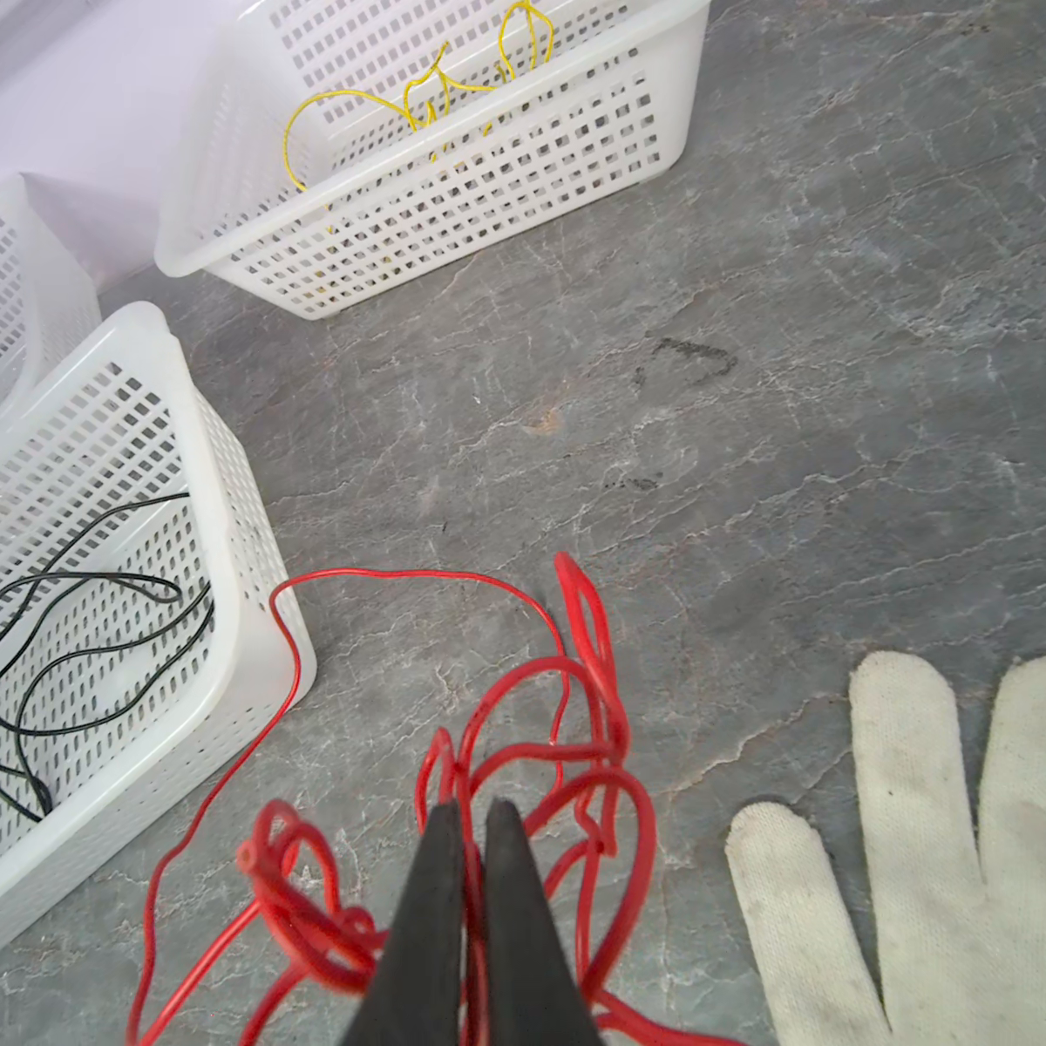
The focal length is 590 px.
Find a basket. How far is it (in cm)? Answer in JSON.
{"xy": [531, 150], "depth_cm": 30.8}
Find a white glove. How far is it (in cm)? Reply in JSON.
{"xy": [1019, 956], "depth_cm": 17.4}
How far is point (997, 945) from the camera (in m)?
0.176
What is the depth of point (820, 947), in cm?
19.3
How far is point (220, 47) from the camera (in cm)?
45.6
